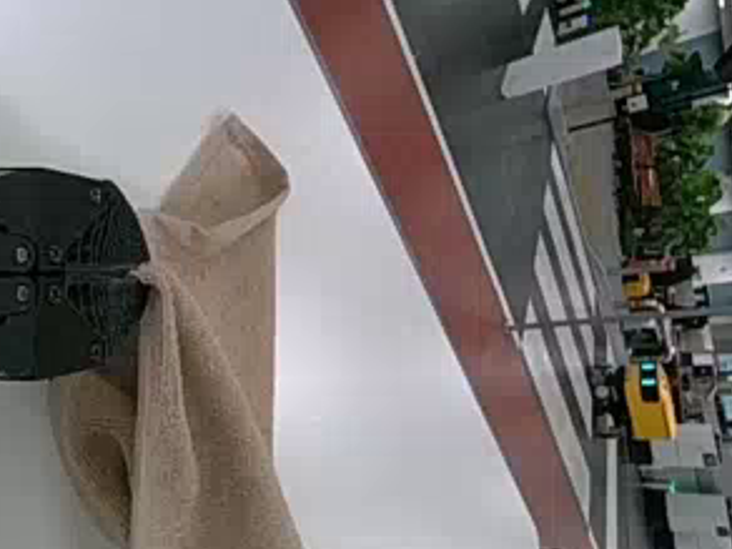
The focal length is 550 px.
Prompt: What distance separates pixel (x=349, y=294) from pixel (x=500, y=73) (centimeters)? Leave out the unit.
Response: 462.1

Prompt: Report the depth value at pixel (x=154, y=101). Give it in centimeters. Leave out the unit.
Response: 31.9

Prompt: Tell me the distance from the viewpoint to pixel (x=349, y=294). Give it in centimeters. Leave out the unit.
Response: 47.7

Prompt: Quick one: depth of pixel (x=16, y=8) (centimeters)? Leave out the unit.
Response: 25.2

